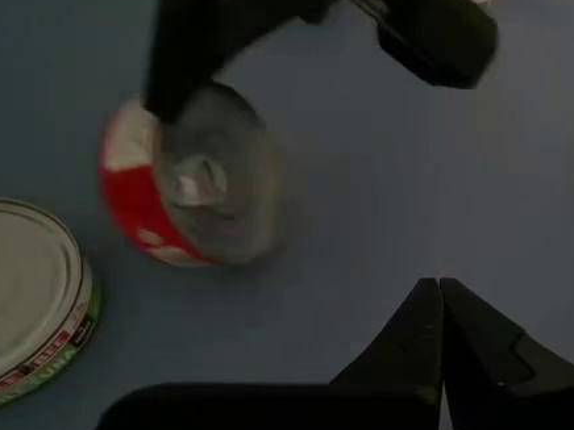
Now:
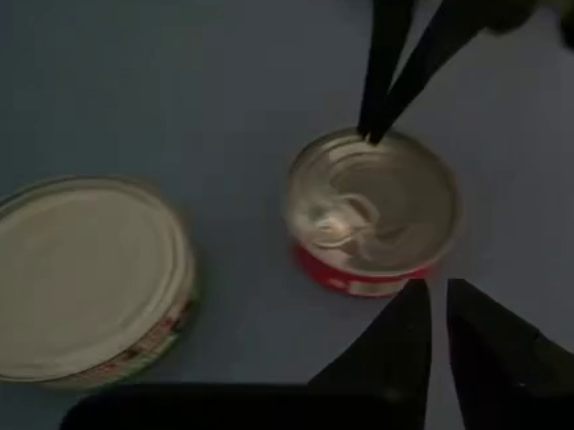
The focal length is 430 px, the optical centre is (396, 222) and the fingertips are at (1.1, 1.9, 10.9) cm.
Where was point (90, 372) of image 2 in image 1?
out of view
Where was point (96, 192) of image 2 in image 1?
out of view
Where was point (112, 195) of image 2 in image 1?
out of view
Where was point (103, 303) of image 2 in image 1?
out of view
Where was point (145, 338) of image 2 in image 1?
[38, 353]
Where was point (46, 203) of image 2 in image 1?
out of view
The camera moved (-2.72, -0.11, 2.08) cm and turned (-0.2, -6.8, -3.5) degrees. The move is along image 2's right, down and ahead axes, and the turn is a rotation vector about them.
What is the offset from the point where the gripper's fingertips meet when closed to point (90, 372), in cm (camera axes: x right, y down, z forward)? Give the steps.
In image 1: out of view, so can't triangulate
Estimated depth ≈ 15.2 cm
Right of the camera ≈ -11.0 cm
Down from the camera ≈ 5.4 cm
Offset = (right, down, depth) − fingertips = (-11.0, 5.4, 15.2) − (1.1, 1.9, 10.9) = (-12.1, 3.5, 4.3) cm
Is that point where the fingertips would close? no
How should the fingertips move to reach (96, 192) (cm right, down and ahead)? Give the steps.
In image 1: out of view, so can't triangulate
Estimated depth ≈ 18.1 cm
Right of the camera ≈ -12.8 cm
Down from the camera ≈ -1.3 cm
Offset = (right, down, depth) − fingertips = (-12.8, -1.3, 18.1) − (1.1, 1.9, 10.9) = (-13.9, -3.2, 7.2) cm
Is that point where the fingertips would close? no
